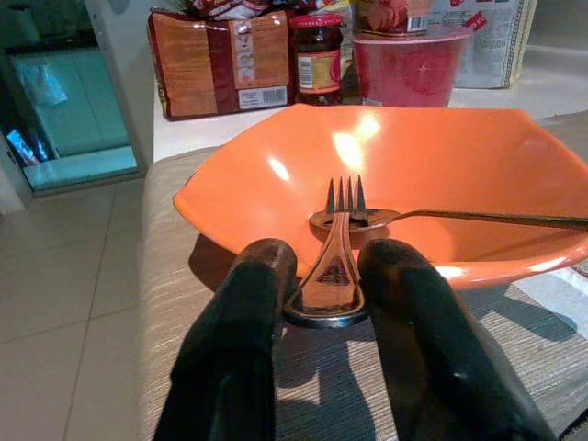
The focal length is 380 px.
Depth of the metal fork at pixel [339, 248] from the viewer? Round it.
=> 0.13 metres
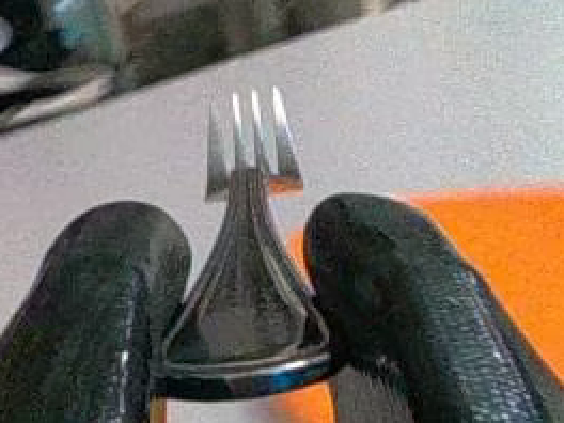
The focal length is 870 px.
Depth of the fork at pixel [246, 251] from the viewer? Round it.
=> 0.11 metres
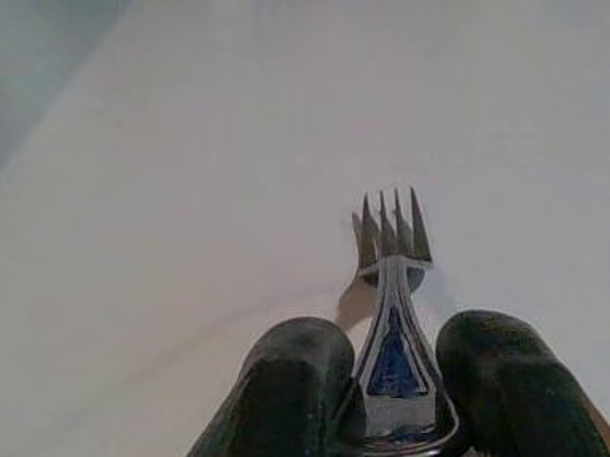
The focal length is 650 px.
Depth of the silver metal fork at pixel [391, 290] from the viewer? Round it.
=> 0.12 metres
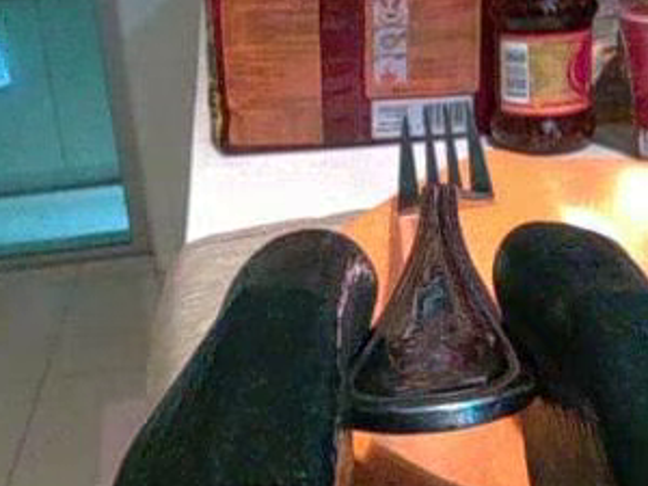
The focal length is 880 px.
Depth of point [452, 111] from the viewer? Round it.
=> 0.52 metres
